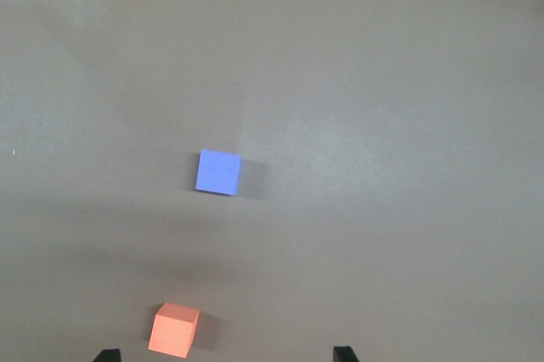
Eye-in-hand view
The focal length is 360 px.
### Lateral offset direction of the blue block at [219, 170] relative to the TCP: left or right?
Left.

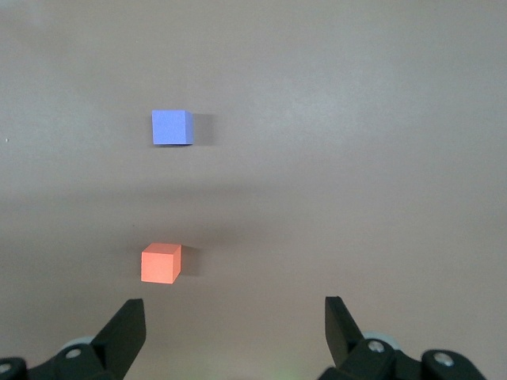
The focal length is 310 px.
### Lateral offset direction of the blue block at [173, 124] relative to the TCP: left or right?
Left.

